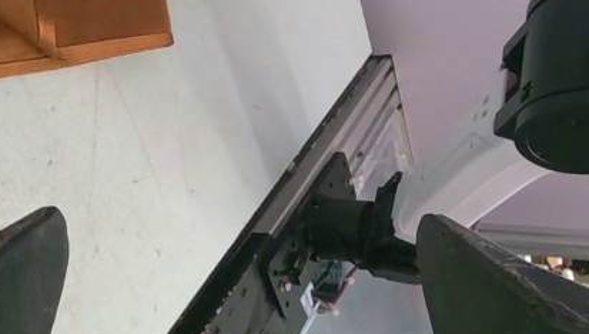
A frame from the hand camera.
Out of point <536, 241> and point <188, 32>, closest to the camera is point <188, 32>.
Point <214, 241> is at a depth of 20.1in.
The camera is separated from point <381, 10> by 32.5in.
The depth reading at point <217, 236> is 20.2in.
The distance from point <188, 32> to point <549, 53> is 10.5in.
